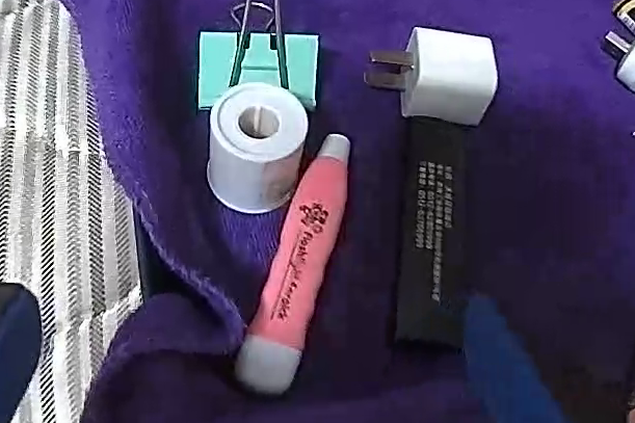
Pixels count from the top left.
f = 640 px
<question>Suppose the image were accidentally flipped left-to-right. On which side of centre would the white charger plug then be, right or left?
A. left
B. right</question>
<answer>A. left</answer>
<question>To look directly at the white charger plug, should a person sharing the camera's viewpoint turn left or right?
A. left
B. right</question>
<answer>B. right</answer>
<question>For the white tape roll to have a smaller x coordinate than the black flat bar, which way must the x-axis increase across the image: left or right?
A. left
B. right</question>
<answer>B. right</answer>
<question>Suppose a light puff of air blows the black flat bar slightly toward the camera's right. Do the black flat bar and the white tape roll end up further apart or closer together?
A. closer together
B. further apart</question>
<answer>B. further apart</answer>
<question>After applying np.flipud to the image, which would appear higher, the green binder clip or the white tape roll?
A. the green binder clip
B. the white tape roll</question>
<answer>B. the white tape roll</answer>
